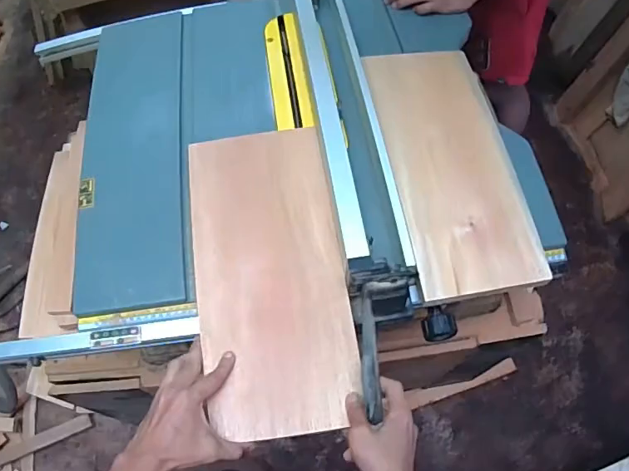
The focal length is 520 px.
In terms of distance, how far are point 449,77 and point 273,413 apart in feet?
1.766

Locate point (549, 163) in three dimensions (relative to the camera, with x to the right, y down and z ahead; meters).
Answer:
(0.894, -0.288, 1.810)

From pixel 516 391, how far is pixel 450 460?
11.37 inches

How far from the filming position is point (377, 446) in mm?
478

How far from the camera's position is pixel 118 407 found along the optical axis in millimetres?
1017

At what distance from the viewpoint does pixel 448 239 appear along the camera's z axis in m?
0.630

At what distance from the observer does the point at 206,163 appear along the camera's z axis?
66.3cm

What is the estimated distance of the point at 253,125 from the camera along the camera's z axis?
736 mm

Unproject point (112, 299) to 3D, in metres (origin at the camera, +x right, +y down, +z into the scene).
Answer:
(-0.261, 0.079, 0.625)

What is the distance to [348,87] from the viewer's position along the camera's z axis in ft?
2.408

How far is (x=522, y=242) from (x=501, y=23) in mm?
614

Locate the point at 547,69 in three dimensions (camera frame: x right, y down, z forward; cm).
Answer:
(95.4, -70.2, 189.3)

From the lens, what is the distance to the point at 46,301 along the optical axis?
2.623 feet

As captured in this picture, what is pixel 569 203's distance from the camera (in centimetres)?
171.7

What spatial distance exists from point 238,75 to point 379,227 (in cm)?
35.1

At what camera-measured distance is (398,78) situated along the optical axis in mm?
728

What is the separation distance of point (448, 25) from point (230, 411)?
28.47 inches
